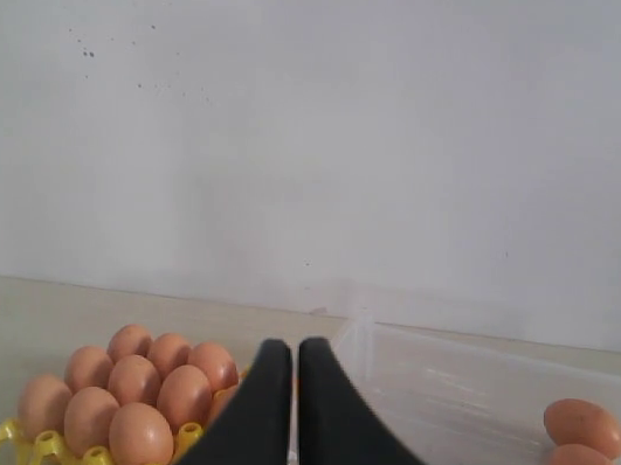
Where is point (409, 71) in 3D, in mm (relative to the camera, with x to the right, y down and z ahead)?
(102, -166, 596)

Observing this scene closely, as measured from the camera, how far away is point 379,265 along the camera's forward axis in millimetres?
690

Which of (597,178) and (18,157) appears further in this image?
(18,157)

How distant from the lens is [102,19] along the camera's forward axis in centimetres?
67.3

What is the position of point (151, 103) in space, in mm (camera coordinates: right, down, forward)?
(-193, -157, 695)

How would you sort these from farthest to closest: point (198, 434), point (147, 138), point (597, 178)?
point (147, 138) > point (597, 178) > point (198, 434)

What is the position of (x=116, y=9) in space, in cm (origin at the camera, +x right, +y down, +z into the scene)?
(-22.4, -25.7, 66.3)

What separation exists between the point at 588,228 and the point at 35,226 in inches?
28.04

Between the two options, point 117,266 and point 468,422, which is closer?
point 468,422

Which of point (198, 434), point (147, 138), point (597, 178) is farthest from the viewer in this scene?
point (147, 138)

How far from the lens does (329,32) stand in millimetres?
604

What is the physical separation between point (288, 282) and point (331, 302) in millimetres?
60

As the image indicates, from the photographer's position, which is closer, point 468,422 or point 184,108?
point 468,422

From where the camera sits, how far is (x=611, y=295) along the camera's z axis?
628mm

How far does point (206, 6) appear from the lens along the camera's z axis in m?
0.631

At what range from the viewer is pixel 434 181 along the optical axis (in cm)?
63.3

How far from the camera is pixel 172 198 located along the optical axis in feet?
2.418

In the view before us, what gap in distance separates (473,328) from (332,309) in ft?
0.558

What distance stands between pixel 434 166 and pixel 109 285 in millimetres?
488

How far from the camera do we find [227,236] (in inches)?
28.95

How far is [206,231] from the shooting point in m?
0.742

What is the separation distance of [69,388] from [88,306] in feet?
0.976

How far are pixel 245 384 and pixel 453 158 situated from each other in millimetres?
557
